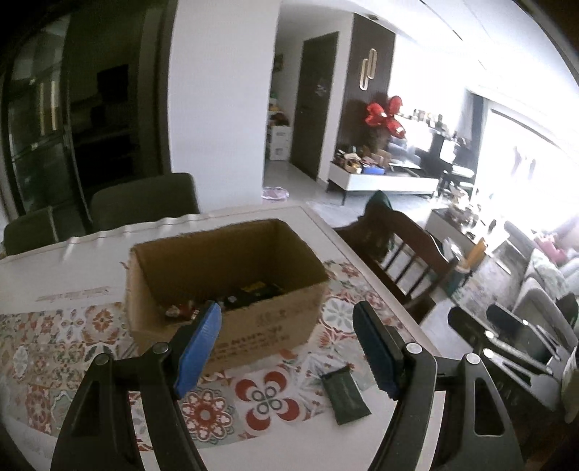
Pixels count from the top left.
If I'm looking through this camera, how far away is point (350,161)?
2.17 m
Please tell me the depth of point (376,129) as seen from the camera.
2.24 m
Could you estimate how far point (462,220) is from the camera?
1.55 m
